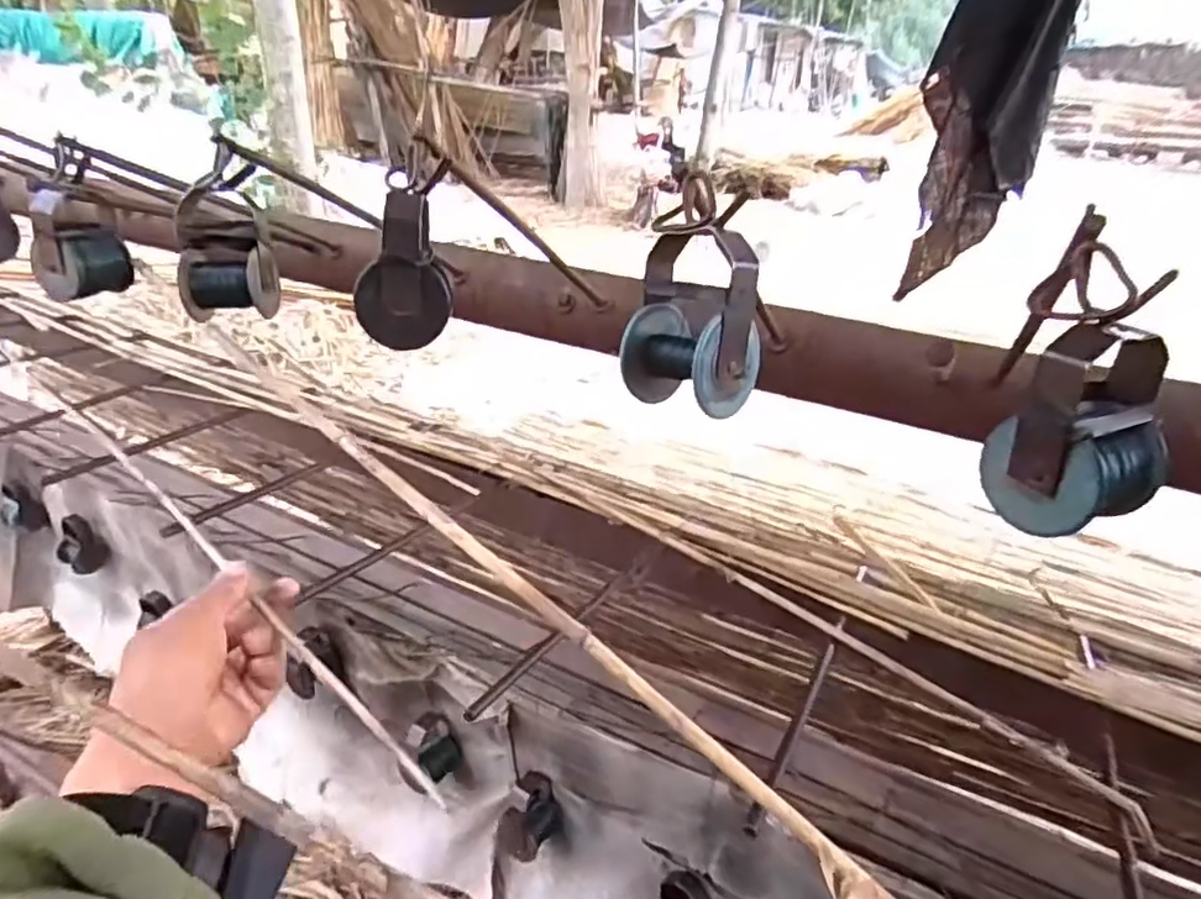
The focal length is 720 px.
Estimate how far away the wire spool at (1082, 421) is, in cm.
26.7
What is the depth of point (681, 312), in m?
0.287
